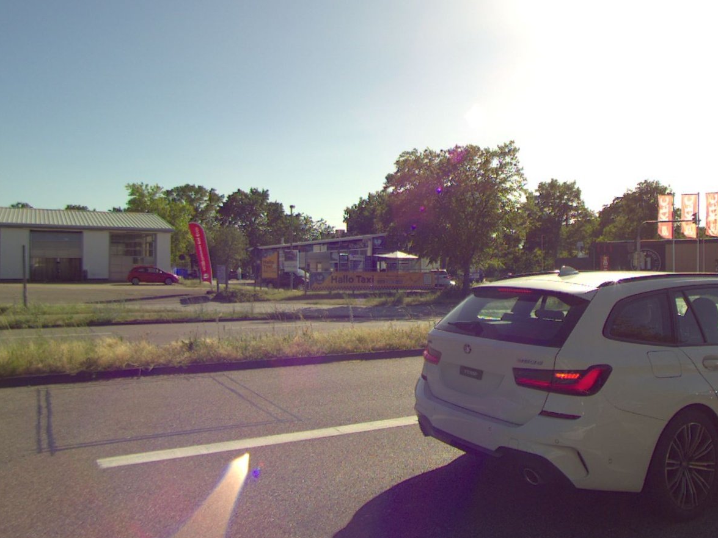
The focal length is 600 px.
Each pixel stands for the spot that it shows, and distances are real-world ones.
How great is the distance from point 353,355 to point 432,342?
5296mm

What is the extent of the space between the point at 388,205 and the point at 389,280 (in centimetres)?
562

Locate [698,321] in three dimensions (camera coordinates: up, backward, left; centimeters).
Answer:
(-33, -379, -219)

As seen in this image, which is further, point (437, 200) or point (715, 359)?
point (437, 200)

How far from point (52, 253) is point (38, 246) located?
1.17 meters

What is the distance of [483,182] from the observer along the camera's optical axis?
1199 inches

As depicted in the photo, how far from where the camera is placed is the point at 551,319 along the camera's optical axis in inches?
137

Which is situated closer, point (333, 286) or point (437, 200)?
point (437, 200)

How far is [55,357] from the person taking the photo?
7942 millimetres

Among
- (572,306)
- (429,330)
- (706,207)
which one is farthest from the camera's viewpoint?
(706,207)

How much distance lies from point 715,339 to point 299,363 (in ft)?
19.6

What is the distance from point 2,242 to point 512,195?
135 ft

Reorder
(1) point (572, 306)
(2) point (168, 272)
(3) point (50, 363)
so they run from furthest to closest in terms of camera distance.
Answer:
(2) point (168, 272) > (3) point (50, 363) > (1) point (572, 306)

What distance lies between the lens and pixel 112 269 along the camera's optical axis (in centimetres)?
5394

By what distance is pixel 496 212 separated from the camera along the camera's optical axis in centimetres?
3222

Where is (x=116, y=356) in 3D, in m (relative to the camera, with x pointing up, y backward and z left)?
(-1.13, -8.21, 3.23)

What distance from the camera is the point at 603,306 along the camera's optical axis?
3.57 metres

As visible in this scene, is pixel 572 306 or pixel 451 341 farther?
pixel 451 341

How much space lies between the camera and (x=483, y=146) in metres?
33.1

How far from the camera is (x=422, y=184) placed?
30373 millimetres

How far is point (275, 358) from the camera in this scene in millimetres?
9010

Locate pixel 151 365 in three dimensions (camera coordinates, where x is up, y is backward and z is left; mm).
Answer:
(-1237, -8180, 2753)

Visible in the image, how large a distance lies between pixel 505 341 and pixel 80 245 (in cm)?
5487
